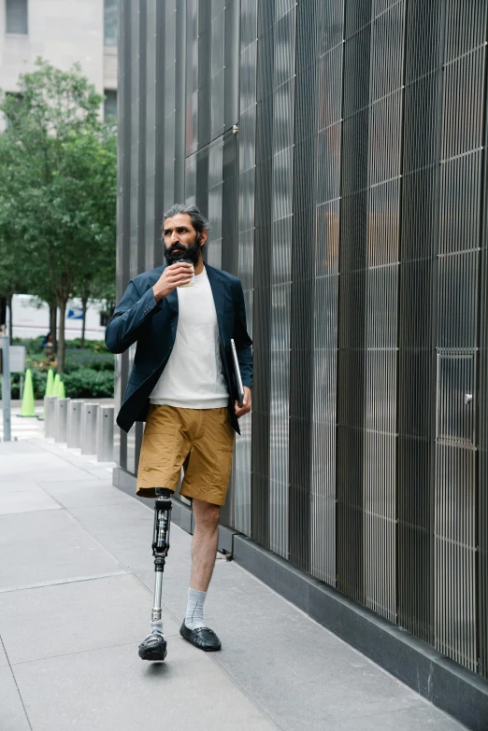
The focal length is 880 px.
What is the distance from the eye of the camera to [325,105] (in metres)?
4.77

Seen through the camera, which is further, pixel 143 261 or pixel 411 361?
pixel 143 261

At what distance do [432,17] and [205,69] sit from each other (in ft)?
11.5

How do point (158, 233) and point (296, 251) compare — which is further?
point (158, 233)

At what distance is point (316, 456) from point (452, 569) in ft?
4.72

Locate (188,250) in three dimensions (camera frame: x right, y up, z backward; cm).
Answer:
(-26, 53, -408)

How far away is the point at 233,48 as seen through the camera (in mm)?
6285

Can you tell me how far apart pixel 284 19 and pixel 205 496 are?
118 inches

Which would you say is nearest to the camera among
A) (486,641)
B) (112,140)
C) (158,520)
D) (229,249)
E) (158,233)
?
(486,641)

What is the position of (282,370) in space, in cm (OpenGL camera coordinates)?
(24, -3, -539)

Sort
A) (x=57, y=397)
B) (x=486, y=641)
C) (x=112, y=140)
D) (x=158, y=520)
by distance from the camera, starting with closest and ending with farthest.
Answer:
(x=486, y=641) < (x=158, y=520) < (x=57, y=397) < (x=112, y=140)

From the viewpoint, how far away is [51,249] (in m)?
25.3

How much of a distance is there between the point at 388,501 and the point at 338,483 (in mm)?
562

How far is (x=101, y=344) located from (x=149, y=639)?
35.8 metres

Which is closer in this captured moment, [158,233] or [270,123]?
[270,123]

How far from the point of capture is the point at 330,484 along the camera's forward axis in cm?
470

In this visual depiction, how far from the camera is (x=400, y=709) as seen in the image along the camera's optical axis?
3.60 metres

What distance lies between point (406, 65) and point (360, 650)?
108 inches

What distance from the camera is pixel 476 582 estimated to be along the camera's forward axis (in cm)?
338

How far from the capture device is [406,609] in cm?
393

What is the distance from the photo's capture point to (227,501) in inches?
251

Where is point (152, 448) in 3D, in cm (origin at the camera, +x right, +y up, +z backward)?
(-43, -40, -419)

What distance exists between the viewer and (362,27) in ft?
14.4
